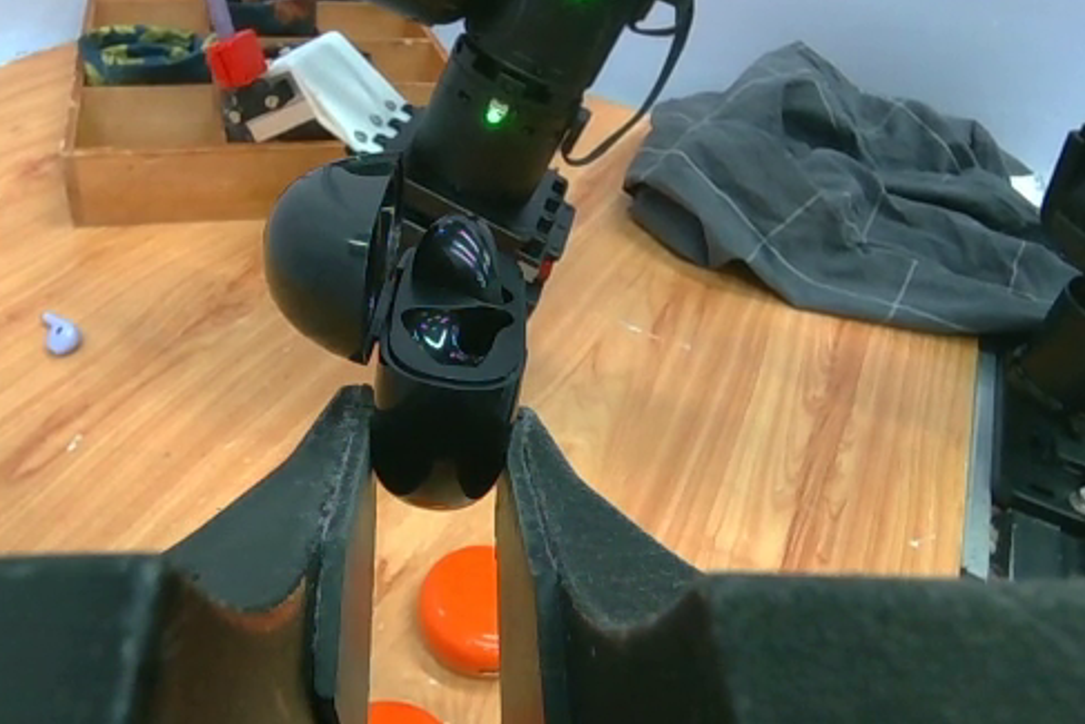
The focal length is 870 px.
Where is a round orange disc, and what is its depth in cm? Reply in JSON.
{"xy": [457, 591], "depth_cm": 31.2}
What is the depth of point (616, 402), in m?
0.432
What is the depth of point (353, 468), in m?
0.111
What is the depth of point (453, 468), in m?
0.117
